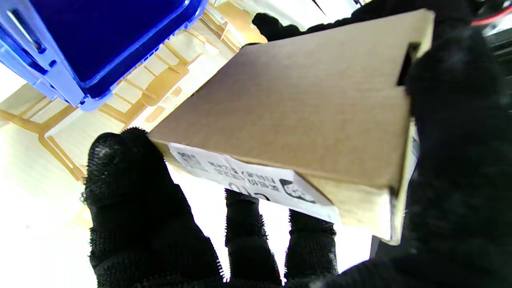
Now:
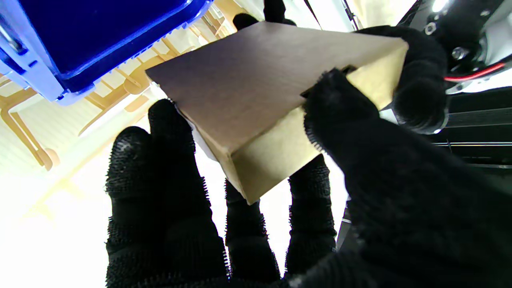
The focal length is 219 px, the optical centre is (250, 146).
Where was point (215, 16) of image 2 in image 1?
[217, 21]
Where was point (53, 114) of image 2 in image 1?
[84, 134]
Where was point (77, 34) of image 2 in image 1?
[91, 46]
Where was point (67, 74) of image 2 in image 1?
[86, 83]
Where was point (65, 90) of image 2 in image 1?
[85, 95]
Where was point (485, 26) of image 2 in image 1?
out of view
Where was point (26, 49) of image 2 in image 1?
[45, 48]
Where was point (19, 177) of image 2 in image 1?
[60, 193]
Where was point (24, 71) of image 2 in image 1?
[46, 71]
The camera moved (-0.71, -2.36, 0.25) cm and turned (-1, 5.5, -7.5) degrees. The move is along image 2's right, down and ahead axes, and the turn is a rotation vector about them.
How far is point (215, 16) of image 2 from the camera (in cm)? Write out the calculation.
Match in image 1: (217, 21)
Lens distortion: small
Without the rotation = (217, 21) rotated by (1, -5.5, 7.5) degrees = (212, 9)
Shift in y = 9 - 16 = -7 px, too small to triangulate
Depth by eye ≈ 80.4 cm
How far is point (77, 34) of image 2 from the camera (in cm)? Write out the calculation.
Match in image 1: (91, 46)
Lens distortion: small
Without the rotation = (91, 46) rotated by (1, -5.5, 7.5) degrees = (71, 10)
Shift in y = 10 - 34 = -24 px
Pixels from centre = 10 - 146 = -136 px
Depth = (focal length × move down - pixels from centre × move ahead) / shift = (219 × (-2.36) - (-136) × 0.25) / (-24) = (-516.84 - (-34)) / (-24) = -482.84 / (-24) = 20.1 cm
